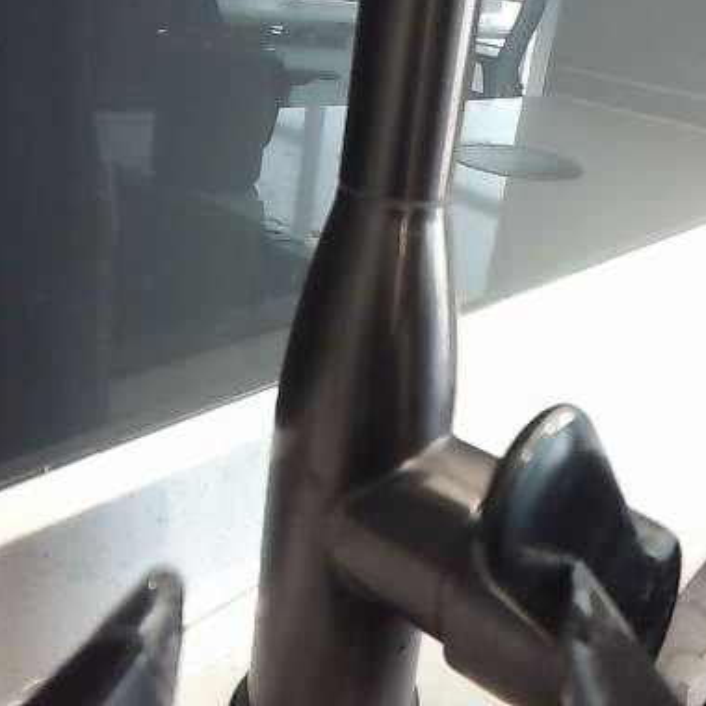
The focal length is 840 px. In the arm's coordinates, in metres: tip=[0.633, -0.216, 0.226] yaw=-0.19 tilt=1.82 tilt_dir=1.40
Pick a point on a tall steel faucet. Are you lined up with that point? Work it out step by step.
Tall steel faucet: pixel (383, 279)
Spot straight below the gripper: below the image
Error right in the image ≈ -0.006 m
Error up in the image ≈ 0.076 m
Image right, in the arm's axes = (cos(yaw), sin(yaw)) = (cos(-0.19), sin(-0.19)) = (0.982, -0.189)
Image up, in the arm's axes = (-sin(yaw), cos(yaw)) = (0.189, 0.982)
Move = error right * image right + error up * image up = -0.006 * (0.982, -0.189) + 0.076 * (0.189, 0.982) = (0.008, 0.076) m
Goal = tip + move = (0.633, -0.216) + (0.008, 0.076) = (0.641, -0.140) m
Distance to move = sqrt(0.008^2 + 0.076^2) = 0.076 m
Lined up (within 0.02 m)? 0.076 >= 0.02, so no
